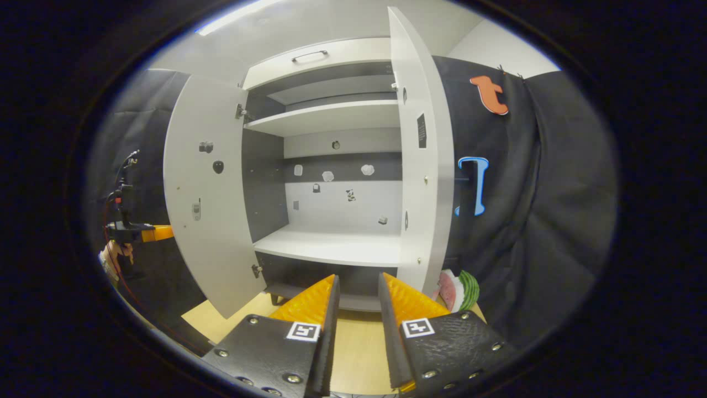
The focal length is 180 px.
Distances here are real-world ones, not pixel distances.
The vector from pixel (x=327, y=215) to pixel (x=393, y=211) has a length of 237 millimeters.
Pixel (x=376, y=150) sits 554 millimeters from the camera.
Of pixel (x=283, y=175) and pixel (x=325, y=84), nearest the camera position is pixel (x=325, y=84).
The distance from the camera to pixel (x=327, y=215) is 637 millimeters.
